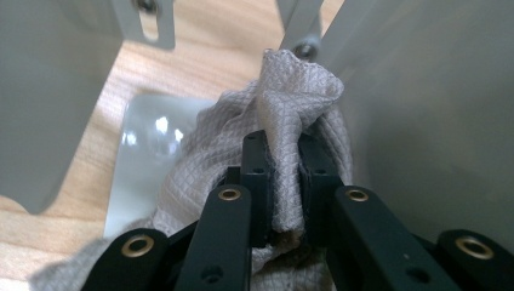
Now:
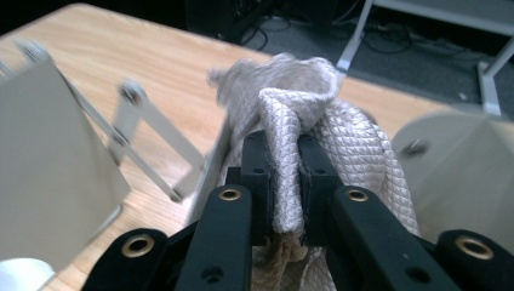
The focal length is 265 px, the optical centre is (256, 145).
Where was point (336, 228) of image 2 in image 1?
on the gripper
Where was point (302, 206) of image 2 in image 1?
moved
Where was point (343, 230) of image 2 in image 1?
on the gripper
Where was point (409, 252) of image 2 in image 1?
on the gripper
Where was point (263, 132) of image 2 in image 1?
moved
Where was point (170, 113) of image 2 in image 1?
out of view
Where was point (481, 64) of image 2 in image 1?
out of view
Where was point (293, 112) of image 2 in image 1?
moved
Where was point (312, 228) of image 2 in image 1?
on the gripper
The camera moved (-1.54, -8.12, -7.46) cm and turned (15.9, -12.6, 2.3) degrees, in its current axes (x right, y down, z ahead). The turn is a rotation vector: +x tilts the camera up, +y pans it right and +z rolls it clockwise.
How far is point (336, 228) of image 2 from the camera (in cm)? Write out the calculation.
Match in image 1: it moves with the camera, so can't triangulate
Depth by eye ~ 7.0 cm
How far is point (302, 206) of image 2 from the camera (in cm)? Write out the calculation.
Match in image 1: it moved, so can't triangulate
Depth by eye ~ 8.2 cm
